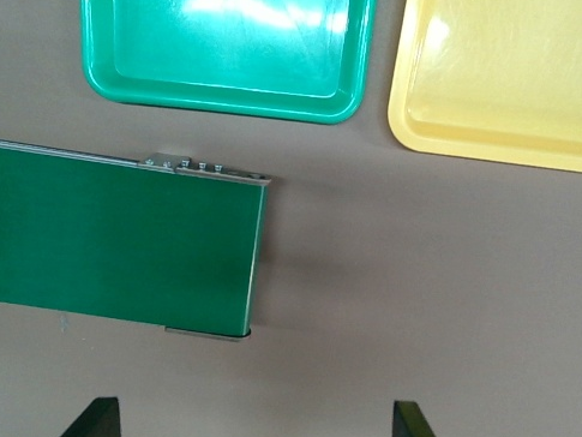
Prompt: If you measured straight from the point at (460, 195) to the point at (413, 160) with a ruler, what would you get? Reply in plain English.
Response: Just about 6.1 centimeters.

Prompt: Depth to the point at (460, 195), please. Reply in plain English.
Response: Close to 46.7 centimeters.

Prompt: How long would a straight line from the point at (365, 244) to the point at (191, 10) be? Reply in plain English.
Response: Straight line: 27.9 centimeters.

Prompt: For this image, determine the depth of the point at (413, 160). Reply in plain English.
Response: Around 45.9 centimeters.

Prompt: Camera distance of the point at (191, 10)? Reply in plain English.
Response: I'd say 42.8 centimeters.

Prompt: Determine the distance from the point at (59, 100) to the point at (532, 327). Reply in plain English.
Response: roughly 54.8 centimeters

